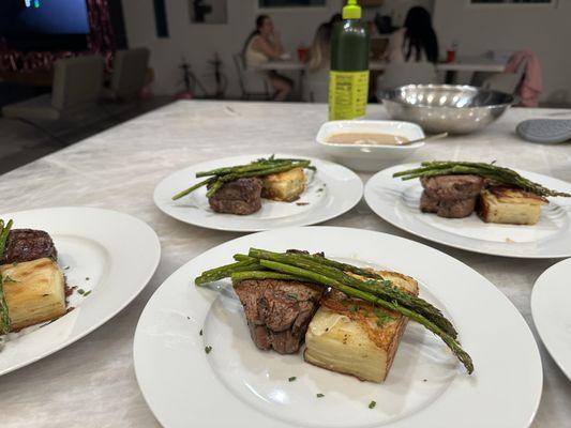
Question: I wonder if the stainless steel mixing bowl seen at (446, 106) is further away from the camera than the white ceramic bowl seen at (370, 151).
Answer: Yes.

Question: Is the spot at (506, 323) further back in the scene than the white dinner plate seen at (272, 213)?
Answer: No.

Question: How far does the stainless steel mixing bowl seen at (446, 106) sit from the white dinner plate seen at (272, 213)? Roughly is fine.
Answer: Approx. 49 cm.

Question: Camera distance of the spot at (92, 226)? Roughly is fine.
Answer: Approx. 60 cm.

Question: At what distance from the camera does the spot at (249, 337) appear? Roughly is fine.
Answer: Approx. 46 cm.

